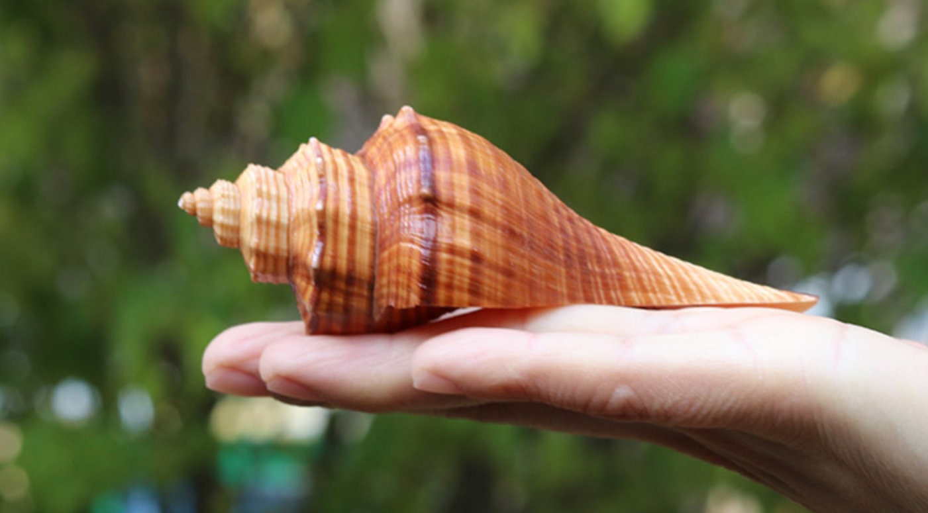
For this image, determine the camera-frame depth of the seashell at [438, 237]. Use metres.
It's about 0.328 metres away.
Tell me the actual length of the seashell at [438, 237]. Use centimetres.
It's 16.3 centimetres long.
